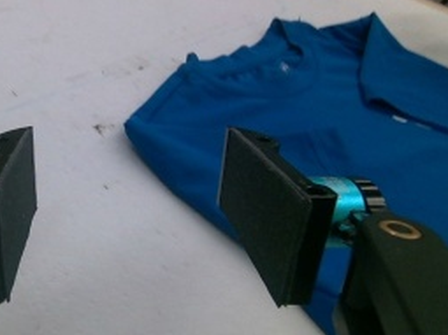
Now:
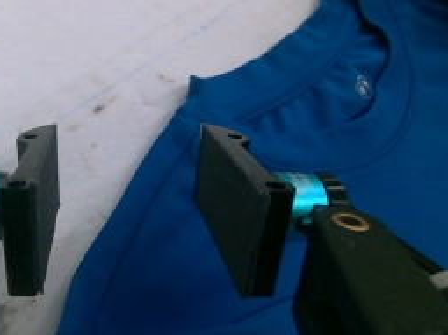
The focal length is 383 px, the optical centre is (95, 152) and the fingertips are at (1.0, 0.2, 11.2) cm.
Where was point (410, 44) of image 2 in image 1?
[318, 54]
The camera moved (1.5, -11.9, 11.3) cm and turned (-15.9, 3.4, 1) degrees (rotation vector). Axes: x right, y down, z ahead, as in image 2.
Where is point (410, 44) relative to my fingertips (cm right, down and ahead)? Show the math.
In image 1: (318, 54)
Lens distortion: small
With the camera's turn undone = (318, 54) rotated by (15.9, -3.4, -1) degrees = (310, -70)
Parallax in y = -70 - 44 = -114 px
Pixels from centre = -70 - 152 = -222 px
Depth = (focal length × move down - pixels from centre × move ahead) / parallax = (383 × (-11.9) - (-222) × 11.3) / (-114) = (-4557.7 - (-2508.6)) / (-114) = -2049.1 / (-114) = 18.0 cm
Right of the camera ≈ 15.0 cm
Down from the camera ≈ -5.2 cm
Offset = (right, down, depth) - fingertips = (15.0, -5.2, 18.0) - (1.0, 0.2, 11.2) = (14.0, -5.4, 6.8) cm
Would the fingertips close on that exact spot? no
